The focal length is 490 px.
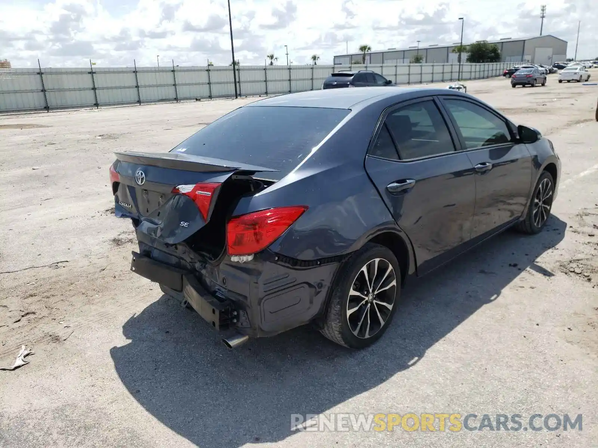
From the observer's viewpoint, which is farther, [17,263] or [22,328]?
[17,263]

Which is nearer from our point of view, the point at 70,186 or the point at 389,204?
the point at 389,204

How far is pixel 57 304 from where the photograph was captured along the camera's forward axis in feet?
13.6

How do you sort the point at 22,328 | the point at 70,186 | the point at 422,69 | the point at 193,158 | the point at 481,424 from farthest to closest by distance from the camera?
the point at 422,69, the point at 70,186, the point at 22,328, the point at 193,158, the point at 481,424

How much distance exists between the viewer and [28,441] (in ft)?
8.55

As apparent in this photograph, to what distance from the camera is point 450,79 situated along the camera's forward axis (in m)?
66.9

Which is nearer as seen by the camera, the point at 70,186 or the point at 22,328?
the point at 22,328

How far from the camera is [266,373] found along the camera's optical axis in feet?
10.4

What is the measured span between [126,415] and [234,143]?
195 centimetres

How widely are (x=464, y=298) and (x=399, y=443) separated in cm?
187

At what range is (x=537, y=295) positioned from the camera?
4.13m

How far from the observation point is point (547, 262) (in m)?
4.80

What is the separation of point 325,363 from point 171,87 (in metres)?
37.3

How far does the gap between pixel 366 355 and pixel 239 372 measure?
0.86 metres

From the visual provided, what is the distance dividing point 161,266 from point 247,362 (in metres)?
0.87

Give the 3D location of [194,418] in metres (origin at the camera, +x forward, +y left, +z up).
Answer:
(2.75, 0.59, -1.10)

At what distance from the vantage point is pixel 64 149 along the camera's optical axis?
12672mm

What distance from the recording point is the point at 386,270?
11.2 ft

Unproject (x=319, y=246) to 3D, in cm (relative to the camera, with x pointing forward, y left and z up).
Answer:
(290, -12, -14)

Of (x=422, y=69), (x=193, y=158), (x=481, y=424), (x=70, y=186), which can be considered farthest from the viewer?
(x=422, y=69)

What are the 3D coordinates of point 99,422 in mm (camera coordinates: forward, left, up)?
(2746, 1118, -1114)

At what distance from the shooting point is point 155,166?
3.16 meters

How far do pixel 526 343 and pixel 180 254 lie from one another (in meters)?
2.46
